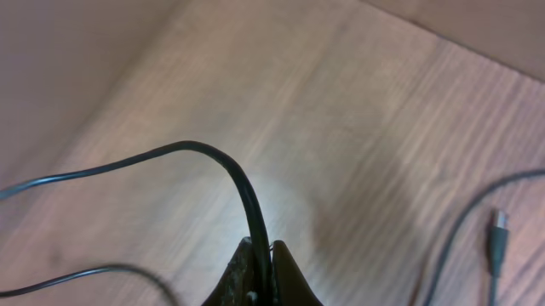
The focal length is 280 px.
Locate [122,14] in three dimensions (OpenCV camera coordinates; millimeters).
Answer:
(-143, -132, 264)

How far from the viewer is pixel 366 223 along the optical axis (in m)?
0.236

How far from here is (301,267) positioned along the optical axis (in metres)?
0.236

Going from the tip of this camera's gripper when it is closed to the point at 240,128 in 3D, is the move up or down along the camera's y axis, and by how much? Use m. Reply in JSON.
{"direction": "up", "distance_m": 0.057}

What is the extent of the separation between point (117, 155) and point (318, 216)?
209mm

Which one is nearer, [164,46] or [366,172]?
[366,172]

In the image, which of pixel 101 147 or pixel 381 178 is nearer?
pixel 381 178

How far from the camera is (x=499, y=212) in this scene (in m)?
0.224

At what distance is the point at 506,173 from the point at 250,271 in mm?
258

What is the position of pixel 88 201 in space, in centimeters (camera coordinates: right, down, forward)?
(-18.3, 5.0, 27.5)

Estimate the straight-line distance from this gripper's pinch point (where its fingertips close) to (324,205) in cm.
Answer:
15.7

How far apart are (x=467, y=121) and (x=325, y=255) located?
171 mm

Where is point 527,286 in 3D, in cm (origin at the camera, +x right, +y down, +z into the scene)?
(19.7, 10.3, 21.1)

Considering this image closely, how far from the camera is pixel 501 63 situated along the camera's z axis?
249 mm

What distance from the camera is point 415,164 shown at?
0.241 m

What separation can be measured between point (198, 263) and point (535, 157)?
302 millimetres

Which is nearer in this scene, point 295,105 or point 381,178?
point 381,178

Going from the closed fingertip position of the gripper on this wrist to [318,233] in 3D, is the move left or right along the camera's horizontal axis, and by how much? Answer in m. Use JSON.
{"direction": "right", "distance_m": 0.042}

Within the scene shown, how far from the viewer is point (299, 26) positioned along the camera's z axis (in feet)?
0.936

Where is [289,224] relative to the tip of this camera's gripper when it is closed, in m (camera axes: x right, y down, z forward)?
(0.017, 0.030, 0.150)

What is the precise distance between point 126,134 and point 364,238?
0.252m

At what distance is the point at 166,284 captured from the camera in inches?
9.75

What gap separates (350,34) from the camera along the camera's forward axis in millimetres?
276

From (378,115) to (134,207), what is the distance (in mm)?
249

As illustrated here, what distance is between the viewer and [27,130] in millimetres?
245
